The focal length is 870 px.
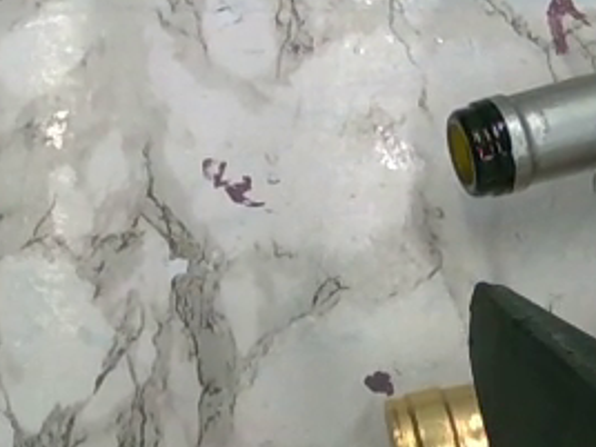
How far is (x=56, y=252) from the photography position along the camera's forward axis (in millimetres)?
292

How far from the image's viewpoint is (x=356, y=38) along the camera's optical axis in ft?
1.03

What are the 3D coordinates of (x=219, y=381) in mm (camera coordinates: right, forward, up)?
(-26, 283, -51)

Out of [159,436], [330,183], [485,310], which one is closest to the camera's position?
[485,310]

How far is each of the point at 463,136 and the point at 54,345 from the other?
5.77 inches

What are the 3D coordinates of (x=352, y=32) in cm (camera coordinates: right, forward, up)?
(1.9, 31.4, 6.9)

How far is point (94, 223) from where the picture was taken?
294 millimetres

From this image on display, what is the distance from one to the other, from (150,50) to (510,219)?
0.456 feet

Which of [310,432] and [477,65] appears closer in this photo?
[310,432]

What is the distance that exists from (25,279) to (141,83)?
0.08m

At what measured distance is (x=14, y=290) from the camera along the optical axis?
0.29 m

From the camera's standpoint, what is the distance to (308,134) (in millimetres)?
304

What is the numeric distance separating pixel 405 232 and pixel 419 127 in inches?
1.49

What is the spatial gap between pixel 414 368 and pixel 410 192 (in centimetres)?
5.9

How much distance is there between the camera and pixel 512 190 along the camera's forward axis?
0.26 meters

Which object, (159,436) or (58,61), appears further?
(58,61)

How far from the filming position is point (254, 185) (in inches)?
11.78

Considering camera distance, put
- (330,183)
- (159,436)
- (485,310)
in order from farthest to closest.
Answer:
(330,183)
(159,436)
(485,310)

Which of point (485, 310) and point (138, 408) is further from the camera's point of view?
point (138, 408)

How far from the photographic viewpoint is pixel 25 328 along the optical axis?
0.935ft

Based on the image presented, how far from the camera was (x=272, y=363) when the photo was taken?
28.5 centimetres

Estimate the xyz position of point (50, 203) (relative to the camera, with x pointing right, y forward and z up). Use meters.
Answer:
(-0.085, 0.295, 0.007)

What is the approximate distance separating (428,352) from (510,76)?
102mm
